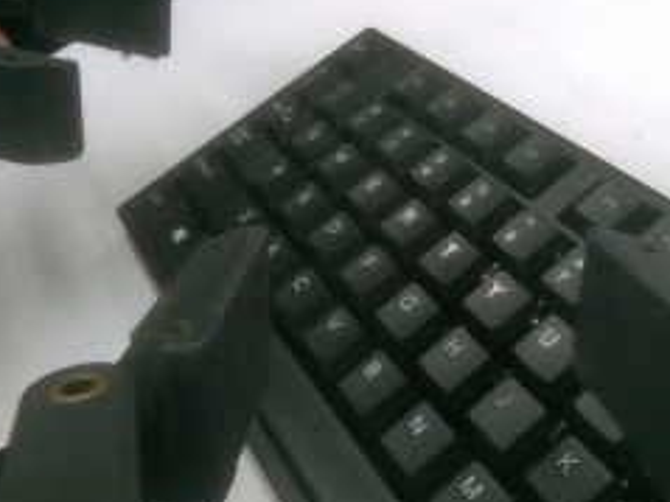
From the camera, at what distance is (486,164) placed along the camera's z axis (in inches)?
7.37

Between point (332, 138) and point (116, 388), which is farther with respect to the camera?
point (332, 138)

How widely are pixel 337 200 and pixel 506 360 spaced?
7.9 centimetres

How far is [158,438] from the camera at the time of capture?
0.227ft

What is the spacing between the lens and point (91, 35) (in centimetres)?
18.8

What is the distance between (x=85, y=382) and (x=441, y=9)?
0.256 m

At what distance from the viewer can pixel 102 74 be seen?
1.104 ft

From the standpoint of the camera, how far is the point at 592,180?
169 mm

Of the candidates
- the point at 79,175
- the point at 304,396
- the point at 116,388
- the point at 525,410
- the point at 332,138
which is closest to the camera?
the point at 116,388

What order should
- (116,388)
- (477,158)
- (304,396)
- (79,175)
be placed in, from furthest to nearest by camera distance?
(79,175) → (477,158) → (304,396) → (116,388)

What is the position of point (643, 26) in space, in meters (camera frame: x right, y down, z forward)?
(0.121, -0.088, 0.229)

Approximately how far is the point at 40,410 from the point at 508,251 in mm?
126

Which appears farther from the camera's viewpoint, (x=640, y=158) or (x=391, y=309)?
(x=640, y=158)

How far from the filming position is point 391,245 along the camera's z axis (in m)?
0.180

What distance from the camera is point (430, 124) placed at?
206 mm

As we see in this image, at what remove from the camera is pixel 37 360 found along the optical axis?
0.735 feet

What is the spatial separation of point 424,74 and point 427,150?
0.119 ft

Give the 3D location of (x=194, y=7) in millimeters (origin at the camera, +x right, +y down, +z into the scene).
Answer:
(-80, -141, 351)

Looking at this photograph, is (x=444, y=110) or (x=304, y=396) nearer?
(x=304, y=396)

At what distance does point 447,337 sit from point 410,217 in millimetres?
42

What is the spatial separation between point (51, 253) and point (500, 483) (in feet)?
0.665

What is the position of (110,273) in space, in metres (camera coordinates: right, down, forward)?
(-0.086, 0.008, 0.240)

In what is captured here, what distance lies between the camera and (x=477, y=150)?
188 mm
